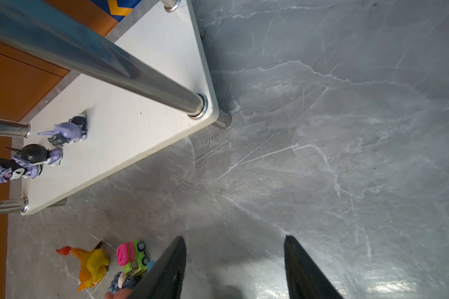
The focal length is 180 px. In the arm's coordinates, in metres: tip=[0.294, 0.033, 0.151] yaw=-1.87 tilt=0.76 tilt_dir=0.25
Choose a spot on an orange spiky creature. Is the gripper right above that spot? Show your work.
Orange spiky creature: at (94, 260)
Where the gripper would land: (282, 204)
Offset right in the picture: about -0.321 m
Offset up in the picture: about -0.104 m
Picture right, in the arm's axes = (cos(yaw), sin(yaw)) = (cos(-1.87), sin(-1.87)) = (-0.295, -0.956)
Picture up, in the arm's axes = (-sin(yaw), cos(yaw)) = (0.956, -0.295)
Move = offset right * picture right + offset up * picture up = -0.321 * (-0.295, -0.956) + (-0.104) * (0.956, -0.295) = (-0.005, 0.338) m
New position = tip + move = (0.294, 0.033) + (-0.005, 0.338) = (0.289, 0.371) m
Length of the move = sqrt((-0.005)^2 + 0.338^2) = 0.338 m
Lined up (within 0.02 m)? 0.338 >= 0.02, so no
